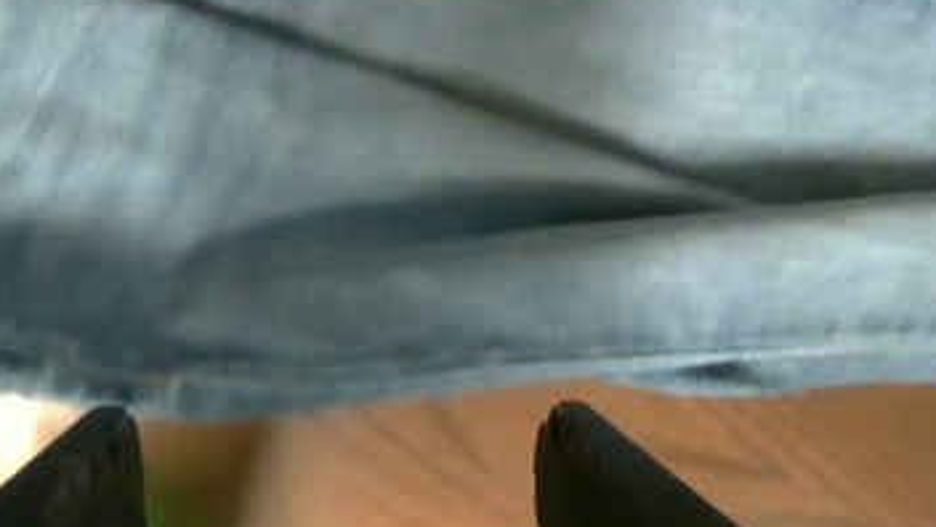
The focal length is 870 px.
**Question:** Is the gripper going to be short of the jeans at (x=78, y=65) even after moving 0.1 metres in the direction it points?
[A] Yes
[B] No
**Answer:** [A] Yes

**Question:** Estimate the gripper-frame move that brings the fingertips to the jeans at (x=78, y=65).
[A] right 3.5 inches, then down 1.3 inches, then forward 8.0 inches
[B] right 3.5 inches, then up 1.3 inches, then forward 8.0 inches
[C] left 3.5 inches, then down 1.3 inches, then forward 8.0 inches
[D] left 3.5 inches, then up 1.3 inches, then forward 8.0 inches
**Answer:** [C] left 3.5 inches, then down 1.3 inches, then forward 8.0 inches

